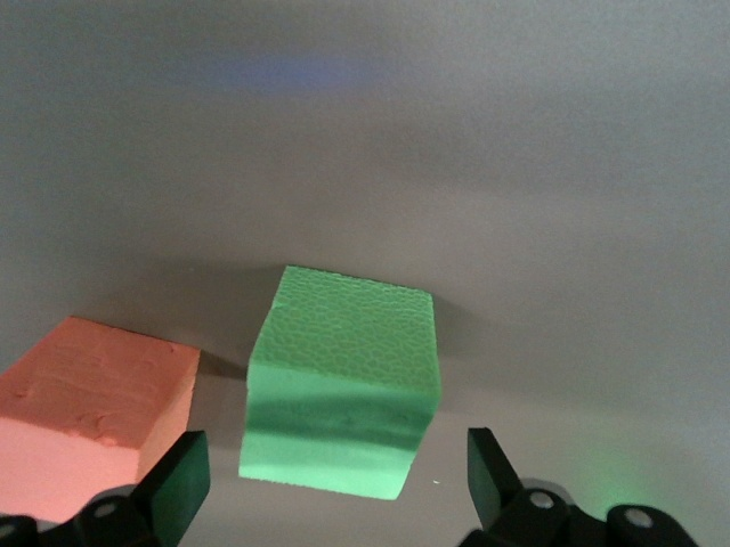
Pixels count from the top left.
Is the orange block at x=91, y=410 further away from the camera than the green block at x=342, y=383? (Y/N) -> Y
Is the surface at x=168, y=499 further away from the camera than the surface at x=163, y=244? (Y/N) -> N
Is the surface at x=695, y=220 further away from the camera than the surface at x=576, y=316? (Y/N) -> N
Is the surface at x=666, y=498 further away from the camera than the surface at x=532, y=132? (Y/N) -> Y
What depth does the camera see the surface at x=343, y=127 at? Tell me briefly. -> About 14.7 cm.
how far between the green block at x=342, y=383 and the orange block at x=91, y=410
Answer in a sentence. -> I'd say 10.8 cm.
